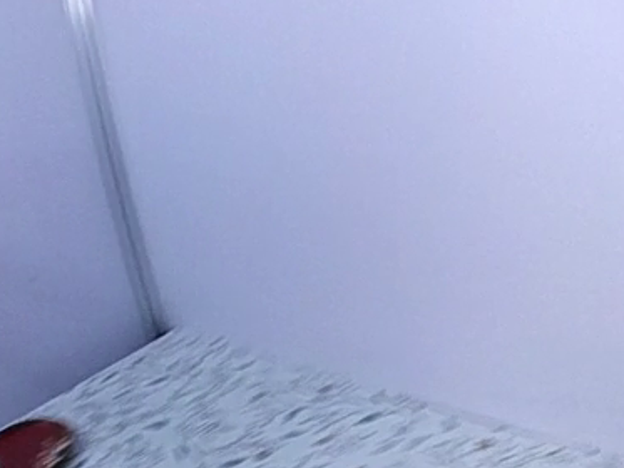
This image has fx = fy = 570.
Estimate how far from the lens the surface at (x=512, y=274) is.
543 millimeters.

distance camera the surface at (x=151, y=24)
766 millimeters.

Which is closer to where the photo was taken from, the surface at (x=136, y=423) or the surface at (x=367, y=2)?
The surface at (x=367, y=2).

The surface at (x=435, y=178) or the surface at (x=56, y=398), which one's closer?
The surface at (x=435, y=178).

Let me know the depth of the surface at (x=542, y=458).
531 millimeters.

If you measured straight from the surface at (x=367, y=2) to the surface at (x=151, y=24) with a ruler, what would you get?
369 millimeters.

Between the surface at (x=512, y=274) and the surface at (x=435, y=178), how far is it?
124 millimeters.

